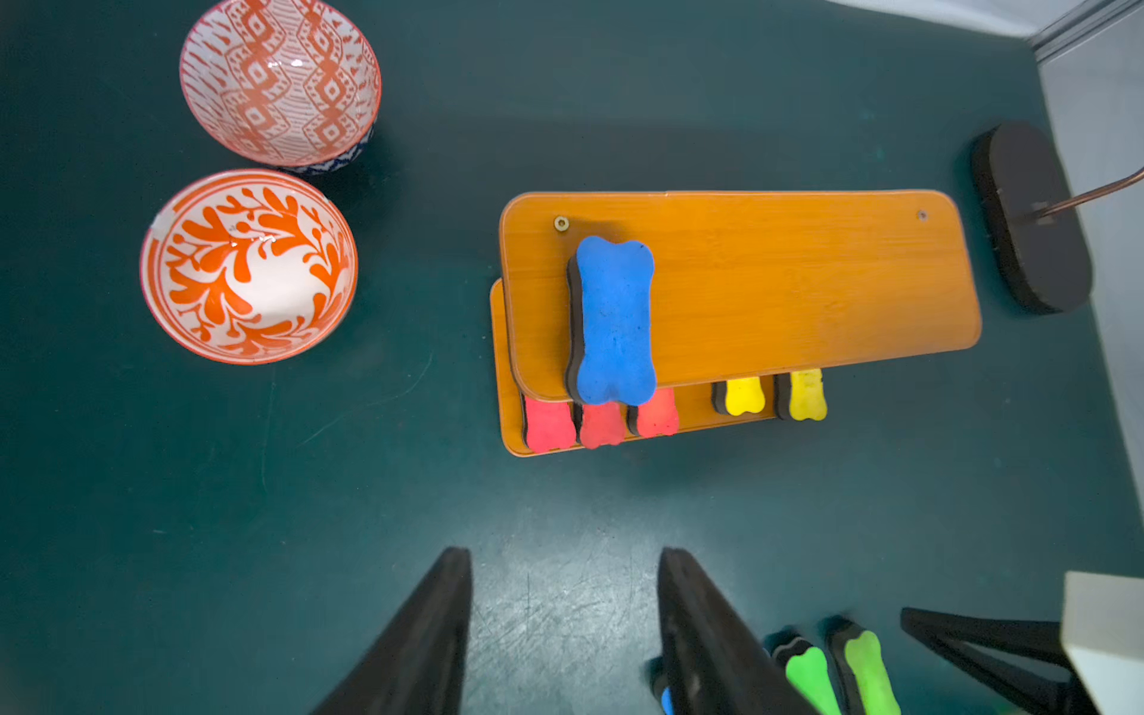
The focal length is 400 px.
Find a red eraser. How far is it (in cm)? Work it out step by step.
Pixel: (550, 430)
Opposite edges: (524, 424), (574, 424)
Size in the image = 574 - 524 = 50 px
Physical size ≈ 3.7 cm
Depth = focal length * physical size / size in the image = 400 * 3.7 / 50 = 29.6 cm
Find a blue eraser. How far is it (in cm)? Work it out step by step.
Pixel: (609, 269)
Opposite edges: (611, 401), (613, 243)
Size in the image = sqrt((613 - 611)^2 + (401 - 243)^2) = 158 px
Physical size ≈ 6.6 cm
Depth = focal length * physical size / size in the image = 400 * 6.6 / 158 = 16.7 cm
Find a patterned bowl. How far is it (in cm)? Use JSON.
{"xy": [280, 75], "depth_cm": 29.2}
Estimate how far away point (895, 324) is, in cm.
23.3
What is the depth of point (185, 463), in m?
0.269
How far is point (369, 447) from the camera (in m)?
0.294
